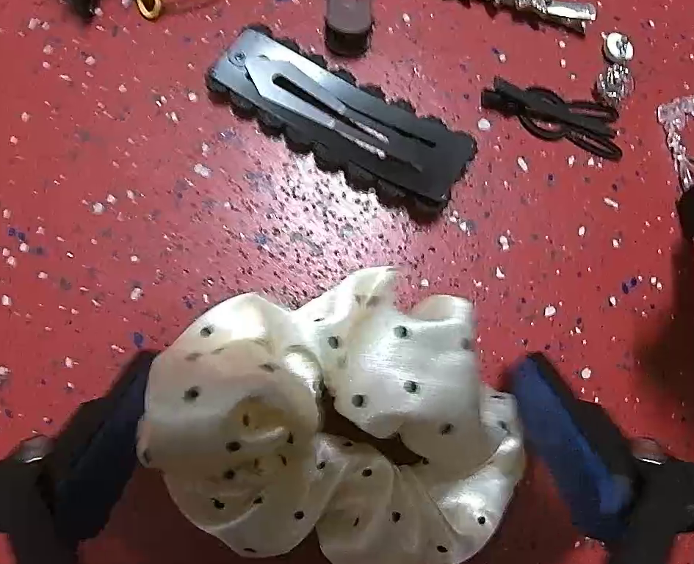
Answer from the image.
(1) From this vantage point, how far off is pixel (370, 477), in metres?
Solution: about 0.099 metres
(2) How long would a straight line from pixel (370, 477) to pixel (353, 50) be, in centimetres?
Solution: about 12.3 centimetres
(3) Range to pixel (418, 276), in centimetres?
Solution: about 12.6 centimetres
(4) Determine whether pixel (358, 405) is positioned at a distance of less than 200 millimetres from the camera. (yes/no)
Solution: yes
